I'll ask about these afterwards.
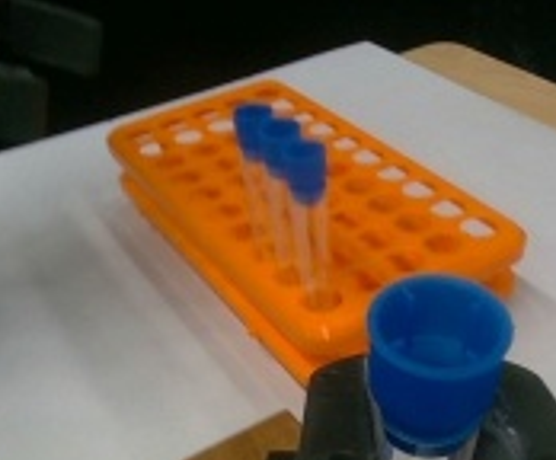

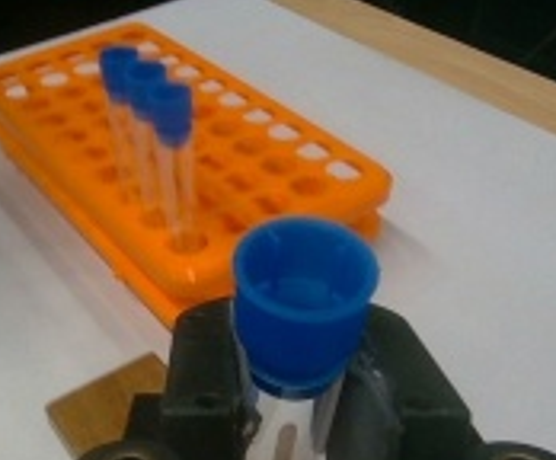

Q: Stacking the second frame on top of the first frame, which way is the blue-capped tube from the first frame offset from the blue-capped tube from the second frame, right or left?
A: right
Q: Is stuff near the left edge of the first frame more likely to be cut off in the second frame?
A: yes
